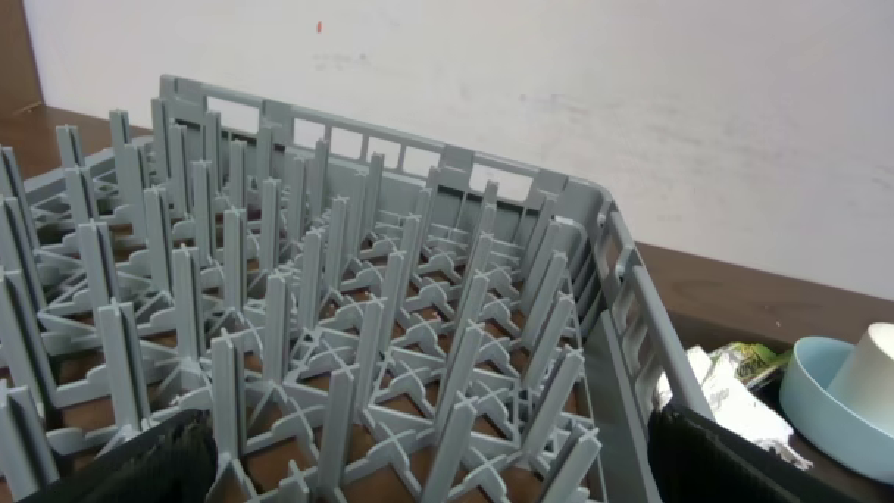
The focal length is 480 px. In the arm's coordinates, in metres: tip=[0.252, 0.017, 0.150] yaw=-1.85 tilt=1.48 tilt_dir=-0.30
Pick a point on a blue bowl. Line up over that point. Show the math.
Blue bowl: at (840, 433)
Spot straight below the gripper: below the image
Gap right in the image ~ 0.337 m
Gap up in the image ~ 0.167 m
Image right, in the arm's axes = (cos(yaw), sin(yaw)) = (cos(-1.85), sin(-1.85)) = (-0.276, -0.961)
Image up, in the arm's axes = (-sin(yaw), cos(yaw)) = (0.961, -0.276)
Move = gap right * image right + gap up * image up = 0.337 * (-0.276, -0.961) + 0.167 * (0.961, -0.276) = (0.067, -0.370) m
Target = tip + move = (0.252, 0.017) + (0.067, -0.370) = (0.319, -0.353) m
Distance to move = sqrt(0.067**2 + (-0.370)**2) = 0.376 m
Lined up to begin with (within 0.02 m)? 0.376 >= 0.02, so no
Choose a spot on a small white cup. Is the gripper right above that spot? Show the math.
Small white cup: at (862, 383)
Spot straight below the gripper: below the image
Gap right in the image ~ 0.351 m
Gap up in the image ~ 0.190 m
Image right, in the arm's axes = (cos(yaw), sin(yaw)) = (cos(-1.85), sin(-1.85)) = (-0.276, -0.961)
Image up, in the arm's axes = (-sin(yaw), cos(yaw)) = (0.961, -0.276)
Move = gap right * image right + gap up * image up = 0.351 * (-0.276, -0.961) + 0.190 * (0.961, -0.276) = (0.086, -0.390) m
Target = tip + move = (0.252, 0.017) + (0.086, -0.390) = (0.338, -0.373) m
Distance to move = sqrt(0.086**2 + (-0.390)**2) = 0.399 m
Lined up (within 0.02 m)? 0.399 >= 0.02, so no
